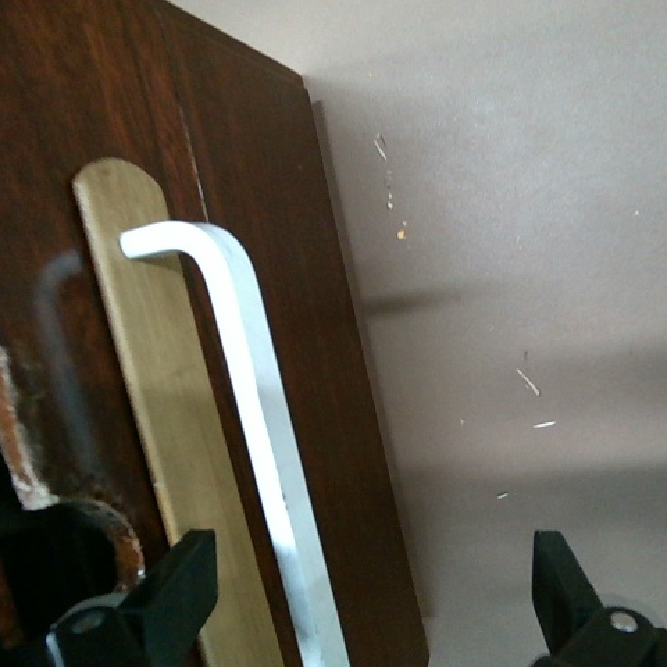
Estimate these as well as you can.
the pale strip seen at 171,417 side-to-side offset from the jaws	Left: 5.6 cm.
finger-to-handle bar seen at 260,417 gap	5.5 cm.
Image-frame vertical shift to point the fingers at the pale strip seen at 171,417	Up.
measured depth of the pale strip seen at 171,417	15.0 cm.
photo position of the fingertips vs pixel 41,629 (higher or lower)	Higher.
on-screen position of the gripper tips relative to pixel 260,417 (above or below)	Below.
